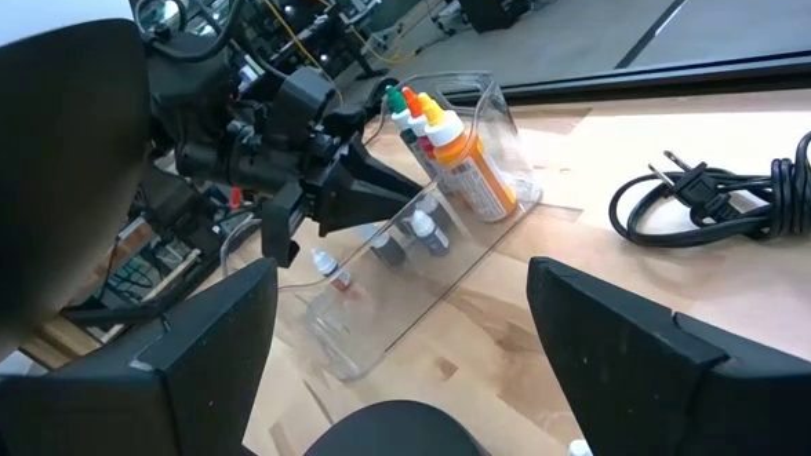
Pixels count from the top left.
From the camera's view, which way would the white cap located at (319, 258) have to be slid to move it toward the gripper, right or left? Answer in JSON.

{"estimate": "right"}

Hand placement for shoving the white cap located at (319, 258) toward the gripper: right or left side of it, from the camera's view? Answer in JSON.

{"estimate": "left"}

